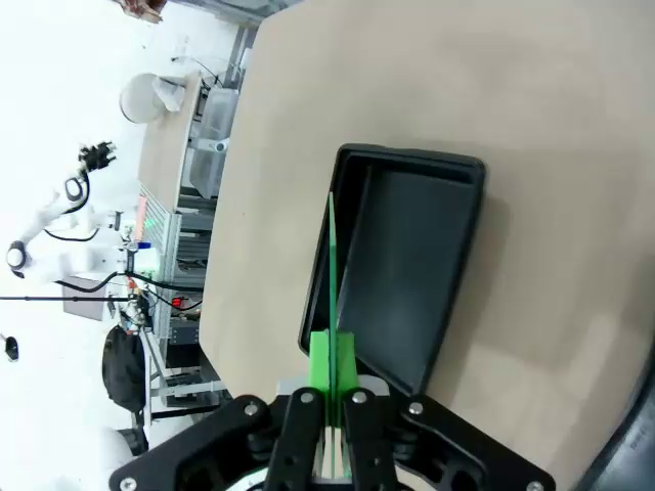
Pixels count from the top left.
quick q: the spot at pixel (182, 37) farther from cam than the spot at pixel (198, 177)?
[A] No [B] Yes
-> B
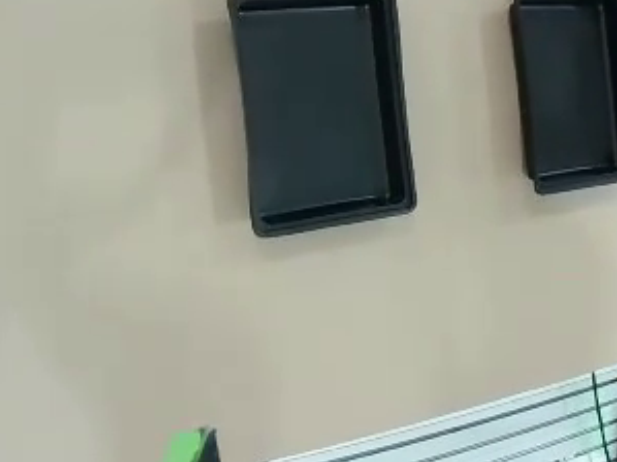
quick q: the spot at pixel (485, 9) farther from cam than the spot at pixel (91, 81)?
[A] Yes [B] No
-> A
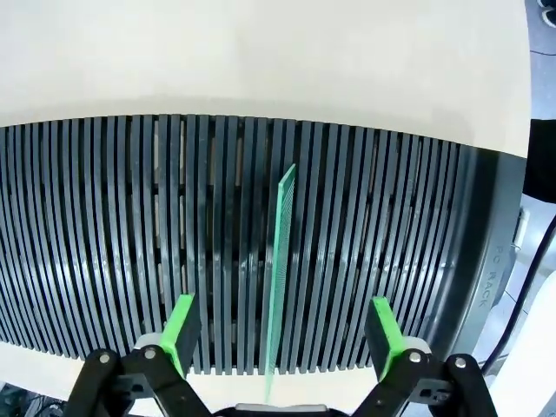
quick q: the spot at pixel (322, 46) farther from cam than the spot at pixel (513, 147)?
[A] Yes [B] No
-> B
